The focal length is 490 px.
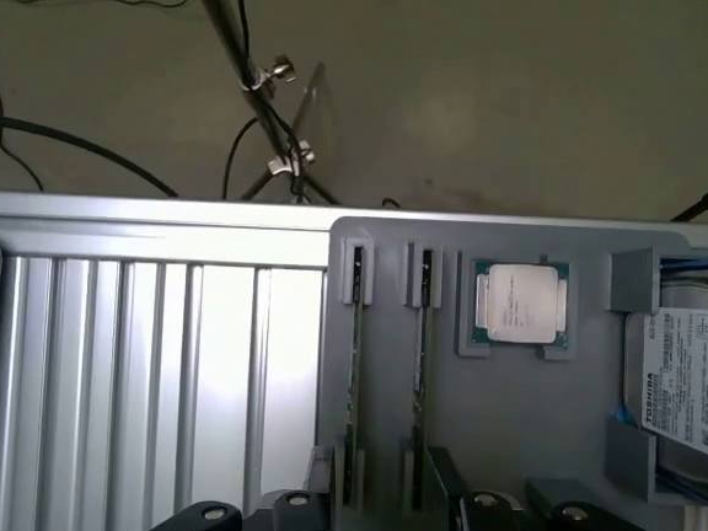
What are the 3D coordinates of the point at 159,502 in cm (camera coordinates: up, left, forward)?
(-13.6, 11.2, 26.9)

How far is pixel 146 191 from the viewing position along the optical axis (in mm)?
1123

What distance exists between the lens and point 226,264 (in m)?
0.28

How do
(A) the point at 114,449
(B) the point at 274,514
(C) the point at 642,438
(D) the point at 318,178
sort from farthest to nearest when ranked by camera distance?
(D) the point at 318,178
(A) the point at 114,449
(C) the point at 642,438
(B) the point at 274,514

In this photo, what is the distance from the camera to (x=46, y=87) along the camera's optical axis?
114.1 cm

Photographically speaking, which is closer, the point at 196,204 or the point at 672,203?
the point at 196,204

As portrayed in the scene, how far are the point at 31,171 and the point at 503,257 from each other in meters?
1.22

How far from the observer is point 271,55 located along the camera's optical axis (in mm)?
1163

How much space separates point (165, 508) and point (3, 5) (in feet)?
4.56

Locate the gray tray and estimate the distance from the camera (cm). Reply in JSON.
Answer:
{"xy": [588, 471], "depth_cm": 26.9}

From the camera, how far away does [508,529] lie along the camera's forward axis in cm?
8.8

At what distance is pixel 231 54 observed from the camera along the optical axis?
392 mm

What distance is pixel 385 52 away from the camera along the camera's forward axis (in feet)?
3.86

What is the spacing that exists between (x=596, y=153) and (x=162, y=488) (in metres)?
1.21

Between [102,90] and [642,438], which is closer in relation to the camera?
[642,438]

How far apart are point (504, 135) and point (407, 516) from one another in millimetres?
1069

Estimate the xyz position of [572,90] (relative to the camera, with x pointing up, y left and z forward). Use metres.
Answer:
(0.425, -0.529, 1.191)

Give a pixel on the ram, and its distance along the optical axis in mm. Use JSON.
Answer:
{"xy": [352, 373], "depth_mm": 263}

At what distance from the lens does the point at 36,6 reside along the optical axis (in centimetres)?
116.0
